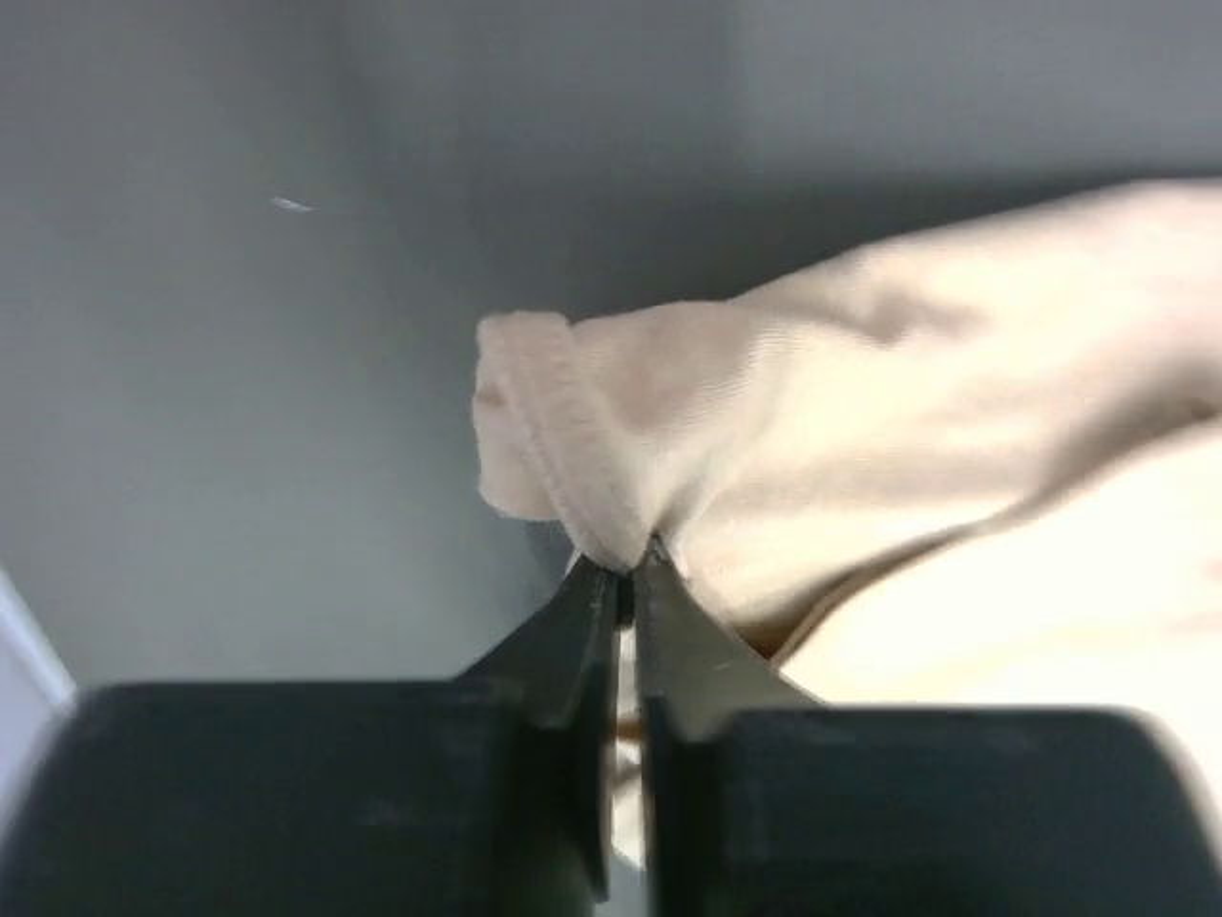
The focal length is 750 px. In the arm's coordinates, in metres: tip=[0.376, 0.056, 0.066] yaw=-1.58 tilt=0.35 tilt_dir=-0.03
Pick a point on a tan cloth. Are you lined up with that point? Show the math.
Tan cloth: at (995, 386)
Where the gripper would land: (626, 428)
Offset right in the picture ≈ 0.081 m
Offset up in the picture ≈ 0.023 m
Picture right, in the arm's axes = (cos(yaw), sin(yaw)) = (cos(-1.58), sin(-1.58)) = (-0.009, -1.000)
Picture up, in the arm's axes = (-sin(yaw), cos(yaw)) = (1.000, -0.009)
Move = offset right × picture right + offset up × picture up = 0.081 × (-0.009, -1.000) + 0.023 × (1.000, -0.009) = (0.022, -0.081) m
New position = tip + move = (0.376, 0.056) + (0.022, -0.081) = (0.398, -0.025) m
Length of the move = √(0.022² + (-0.081)²) = 0.084 m
Lined up (within 0.02 m)? 0.084 ≥ 0.02, so no
